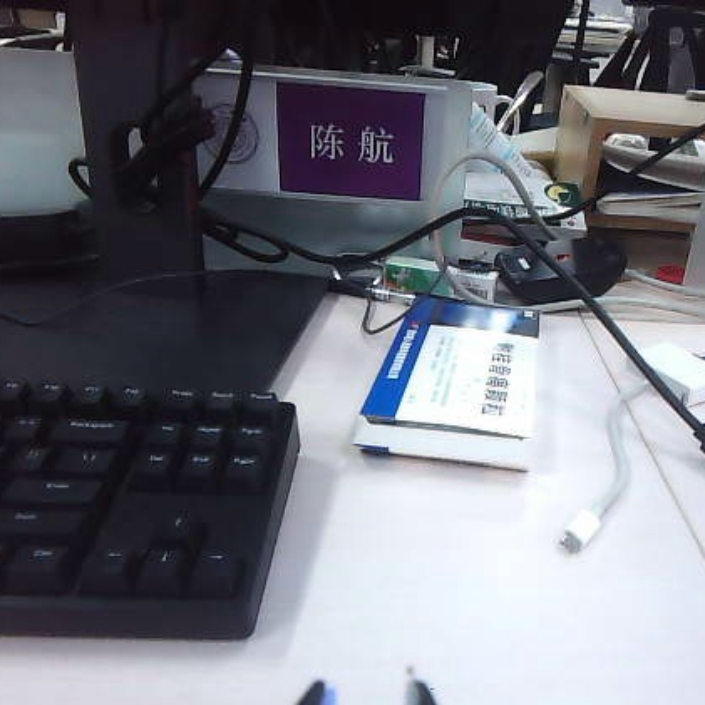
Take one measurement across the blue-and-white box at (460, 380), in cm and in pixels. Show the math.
Real size ≈ 9.7 cm
Opposite edges: (379, 371), (537, 390)
Size in the image = √((537 - 379)² + (390 - 371)²) = 159 px
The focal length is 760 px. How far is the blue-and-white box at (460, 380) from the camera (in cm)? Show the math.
Distance from the camera = focal length × real size / size in the image = 760 × 9.7 / 159 = 46.4 cm
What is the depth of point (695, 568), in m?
0.353
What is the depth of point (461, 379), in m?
0.464
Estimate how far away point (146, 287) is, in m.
0.534
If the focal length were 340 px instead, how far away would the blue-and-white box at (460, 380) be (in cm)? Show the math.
Distance from the camera = focal length × real size / size in the image = 340 × 9.7 / 159 = 20.7 cm
